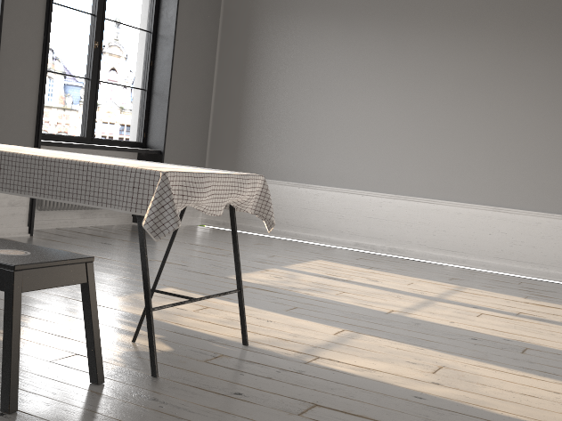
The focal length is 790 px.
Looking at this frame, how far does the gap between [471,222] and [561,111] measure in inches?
50.3

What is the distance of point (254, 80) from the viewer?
853 centimetres

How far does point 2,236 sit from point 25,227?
0.27 meters

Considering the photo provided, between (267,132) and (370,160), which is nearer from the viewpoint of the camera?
(370,160)

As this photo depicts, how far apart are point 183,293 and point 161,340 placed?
117 centimetres

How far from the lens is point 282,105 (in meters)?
8.38

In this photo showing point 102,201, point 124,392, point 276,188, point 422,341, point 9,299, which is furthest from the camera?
point 276,188

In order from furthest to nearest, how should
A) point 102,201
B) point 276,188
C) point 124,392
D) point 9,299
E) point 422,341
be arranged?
point 276,188
point 422,341
point 102,201
point 124,392
point 9,299

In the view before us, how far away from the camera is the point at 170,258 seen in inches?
238

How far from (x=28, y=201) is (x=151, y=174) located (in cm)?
384

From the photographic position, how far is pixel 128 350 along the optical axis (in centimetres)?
332

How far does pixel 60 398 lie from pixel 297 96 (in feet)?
19.8

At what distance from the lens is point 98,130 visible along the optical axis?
177 ft

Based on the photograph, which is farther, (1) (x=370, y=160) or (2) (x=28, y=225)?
(1) (x=370, y=160)

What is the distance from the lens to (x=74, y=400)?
8.61ft

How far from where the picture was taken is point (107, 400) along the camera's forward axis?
2.66m

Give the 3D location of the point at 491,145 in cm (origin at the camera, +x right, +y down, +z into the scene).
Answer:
(196, -61, 743)

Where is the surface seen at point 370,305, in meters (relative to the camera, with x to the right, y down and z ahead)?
(0.56, 0.59, 4.97)

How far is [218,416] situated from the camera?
8.63 feet

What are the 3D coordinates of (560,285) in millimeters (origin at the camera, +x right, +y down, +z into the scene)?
(2413, 644, 6944)

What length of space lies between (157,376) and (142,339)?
0.57 meters

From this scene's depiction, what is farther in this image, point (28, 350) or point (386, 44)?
point (386, 44)

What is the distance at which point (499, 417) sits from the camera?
297 cm
